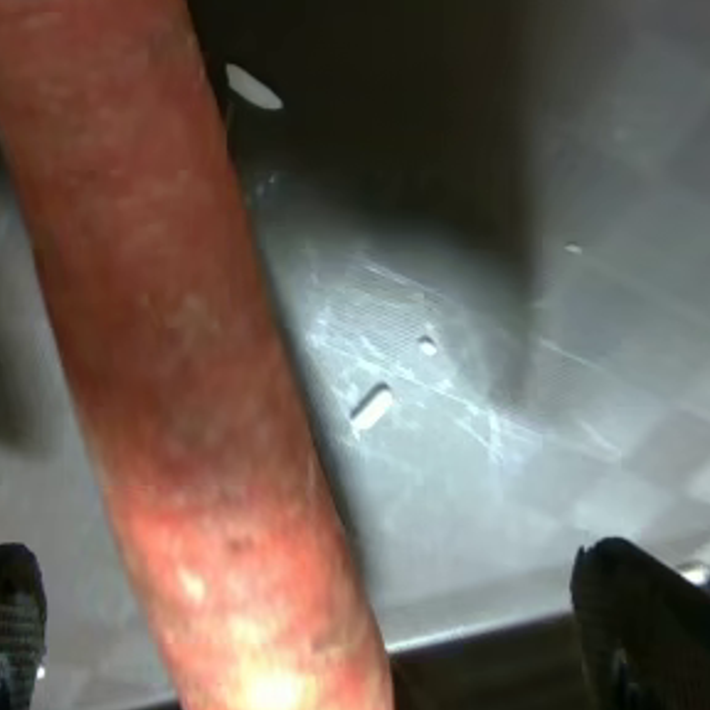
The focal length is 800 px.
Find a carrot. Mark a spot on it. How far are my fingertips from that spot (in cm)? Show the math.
Where the fingertips would meet: pixel (302, 582), depth: about 9.5 cm
Carrot: pixel (89, 55), depth: about 6.4 cm
Forward = object depth - fingertip depth = 6.4 - 9.5 = -3.1 cm
Right of the fingertips: about -1.7 cm
Down from the fingertips: about -5.3 cm
Total distance = sqrt(forward^2 + right^2 + down^2) = sqrt((-3.1)^2 + (-1.7)^2 + (-5.3)^2) = 6.4 cm
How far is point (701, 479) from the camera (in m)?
0.116
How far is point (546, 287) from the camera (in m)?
0.098
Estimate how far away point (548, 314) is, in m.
0.100
